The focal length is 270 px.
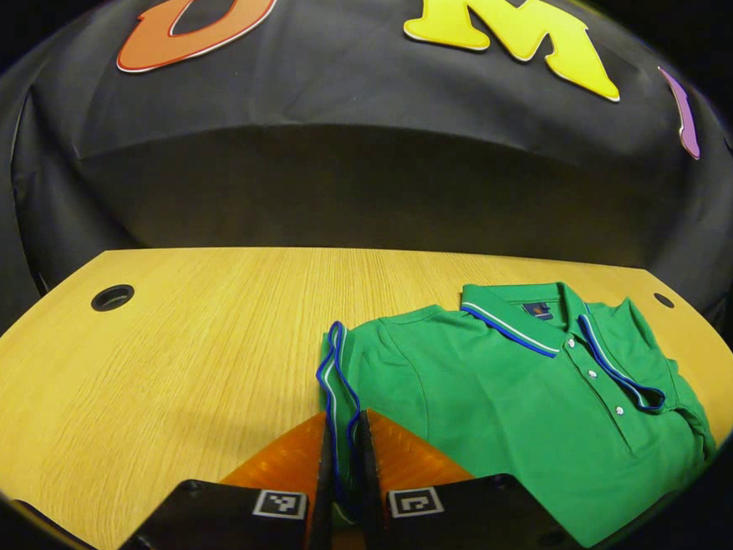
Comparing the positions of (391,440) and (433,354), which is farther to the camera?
(433,354)

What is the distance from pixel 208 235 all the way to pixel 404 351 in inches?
11.43

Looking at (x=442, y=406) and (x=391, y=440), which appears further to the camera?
(x=442, y=406)

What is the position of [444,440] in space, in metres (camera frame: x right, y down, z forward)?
(0.054, 0.121, 0.139)

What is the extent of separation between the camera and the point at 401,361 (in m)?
0.198

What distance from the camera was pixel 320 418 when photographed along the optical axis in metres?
0.127

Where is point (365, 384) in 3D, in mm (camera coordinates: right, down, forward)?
(0, 88, 176)

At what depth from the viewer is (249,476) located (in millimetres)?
65

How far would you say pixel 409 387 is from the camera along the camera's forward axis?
17.7 centimetres

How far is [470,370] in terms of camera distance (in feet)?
0.631

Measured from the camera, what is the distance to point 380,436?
0.108 meters

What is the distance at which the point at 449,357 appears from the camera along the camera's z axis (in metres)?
0.203

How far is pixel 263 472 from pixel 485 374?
0.597 ft

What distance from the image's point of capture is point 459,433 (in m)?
0.144

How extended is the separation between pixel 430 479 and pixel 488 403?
12.1cm

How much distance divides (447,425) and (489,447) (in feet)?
0.125

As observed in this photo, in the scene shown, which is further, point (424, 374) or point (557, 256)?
point (557, 256)
